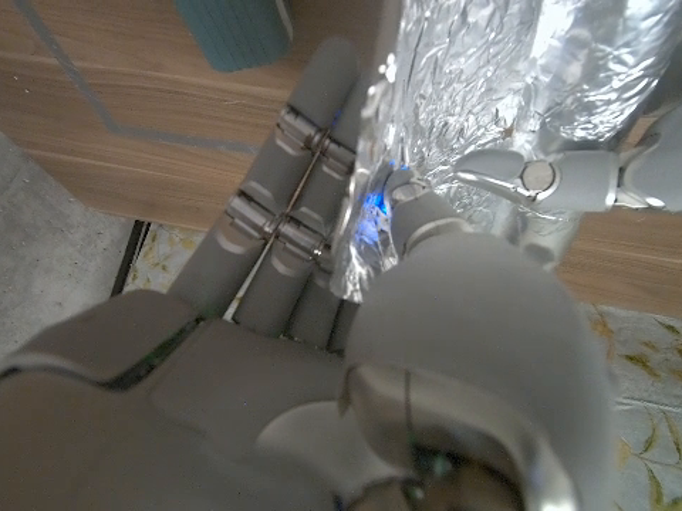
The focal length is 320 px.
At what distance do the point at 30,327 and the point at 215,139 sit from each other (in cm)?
52.8

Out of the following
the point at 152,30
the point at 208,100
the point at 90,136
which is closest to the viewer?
the point at 152,30

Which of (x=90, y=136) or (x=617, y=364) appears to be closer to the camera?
(x=90, y=136)

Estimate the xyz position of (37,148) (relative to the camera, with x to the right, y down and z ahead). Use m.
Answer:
(-0.507, -0.165, 0.500)

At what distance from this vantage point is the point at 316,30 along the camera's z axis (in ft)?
0.928

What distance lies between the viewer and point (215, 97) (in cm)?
35.8

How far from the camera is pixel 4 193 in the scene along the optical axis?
19.91 inches

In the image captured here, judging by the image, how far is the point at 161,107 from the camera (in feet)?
1.255

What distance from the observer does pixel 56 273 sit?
0.606 m

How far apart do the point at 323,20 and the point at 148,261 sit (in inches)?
22.61

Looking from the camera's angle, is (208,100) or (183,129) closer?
(208,100)

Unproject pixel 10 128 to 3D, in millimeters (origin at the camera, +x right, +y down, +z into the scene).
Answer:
(-517, -184, 466)

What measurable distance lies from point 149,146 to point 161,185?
0.297ft

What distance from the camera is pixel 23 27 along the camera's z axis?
1.048 feet

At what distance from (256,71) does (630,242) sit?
52.3 centimetres

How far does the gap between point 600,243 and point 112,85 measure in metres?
0.668

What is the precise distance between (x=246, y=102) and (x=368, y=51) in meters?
0.149

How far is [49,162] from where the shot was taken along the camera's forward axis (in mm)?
533

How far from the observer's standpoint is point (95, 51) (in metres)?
0.330

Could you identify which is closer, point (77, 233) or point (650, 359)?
point (650, 359)

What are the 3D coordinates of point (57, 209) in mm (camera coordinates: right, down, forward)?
(-570, -85, 600)

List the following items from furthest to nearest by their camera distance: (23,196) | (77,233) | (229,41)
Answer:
(77,233), (23,196), (229,41)

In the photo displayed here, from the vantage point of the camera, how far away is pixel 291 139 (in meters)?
0.105
